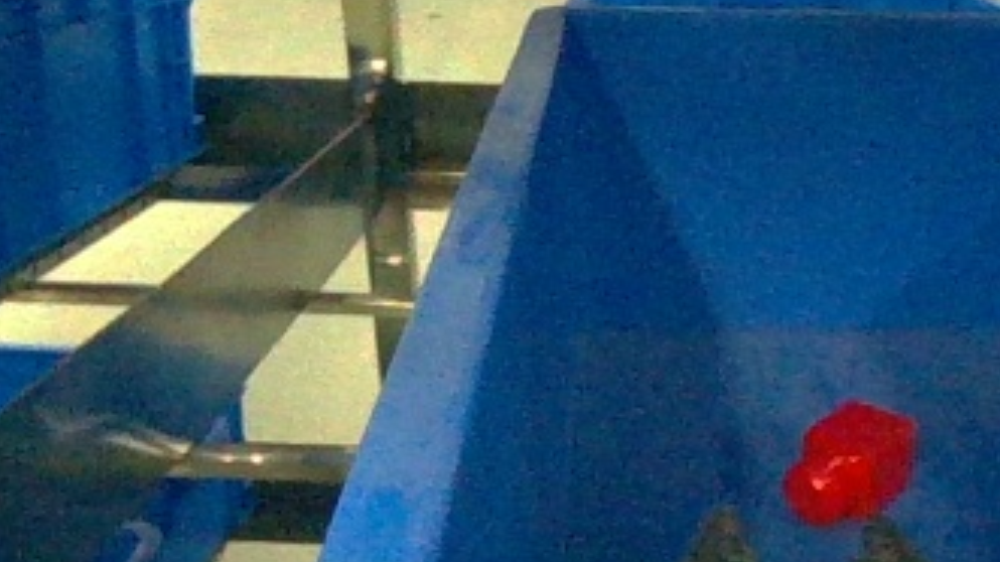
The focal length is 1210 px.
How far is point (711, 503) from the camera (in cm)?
49.9
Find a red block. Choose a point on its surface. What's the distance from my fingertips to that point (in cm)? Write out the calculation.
Where the fingertips would meet: at (784, 543), depth ≈ 10.1 cm
Red block: at (853, 463), depth ≈ 48.7 cm
Ahead = object depth - fingertip depth = 48.7 - 10.1 = 38.6 cm
Right of the fingertips ≈ 6.2 cm
Down from the fingertips ≈ 5.5 cm
Straight-line distance = sqrt(ahead^2 + right^2 + down^2) = sqrt(38.6^2 + 6.2^2 + 5.5^2) = 39.5 cm
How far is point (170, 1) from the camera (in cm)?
95.2
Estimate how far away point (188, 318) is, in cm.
61.6
